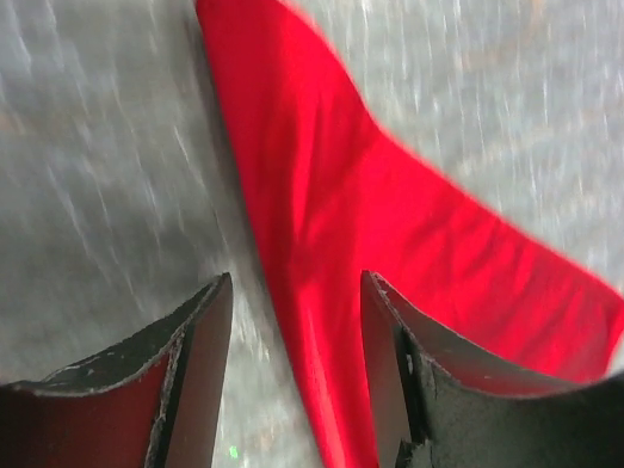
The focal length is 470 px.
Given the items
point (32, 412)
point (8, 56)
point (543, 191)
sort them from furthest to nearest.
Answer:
point (543, 191)
point (8, 56)
point (32, 412)

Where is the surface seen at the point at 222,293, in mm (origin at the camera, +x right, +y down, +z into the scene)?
(-25, 16, 129)

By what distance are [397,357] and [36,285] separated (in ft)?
0.30

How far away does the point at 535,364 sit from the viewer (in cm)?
32.1

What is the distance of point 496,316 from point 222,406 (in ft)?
0.58

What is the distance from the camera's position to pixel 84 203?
12.2 centimetres

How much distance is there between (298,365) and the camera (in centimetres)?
18.2

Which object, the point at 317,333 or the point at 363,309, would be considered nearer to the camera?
the point at 363,309

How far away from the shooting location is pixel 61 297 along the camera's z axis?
0.12 meters

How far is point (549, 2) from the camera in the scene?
244 millimetres

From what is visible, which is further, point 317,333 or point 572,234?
point 572,234

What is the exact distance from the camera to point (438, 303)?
0.771 feet

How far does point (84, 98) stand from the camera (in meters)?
0.12

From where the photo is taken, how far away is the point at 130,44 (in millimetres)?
121

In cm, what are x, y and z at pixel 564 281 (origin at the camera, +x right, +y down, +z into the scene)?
(17.2, 3.2, 32.1)

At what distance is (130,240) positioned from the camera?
13.2 centimetres

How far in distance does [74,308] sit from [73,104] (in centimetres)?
5.4

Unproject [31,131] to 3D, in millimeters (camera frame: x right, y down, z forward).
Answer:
(-68, -25, 111)

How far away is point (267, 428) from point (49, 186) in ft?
0.39

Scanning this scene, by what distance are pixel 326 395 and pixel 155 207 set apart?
108 millimetres

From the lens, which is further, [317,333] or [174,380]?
[317,333]

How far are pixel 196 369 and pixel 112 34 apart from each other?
3.40 inches

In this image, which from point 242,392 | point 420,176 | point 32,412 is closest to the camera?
point 32,412
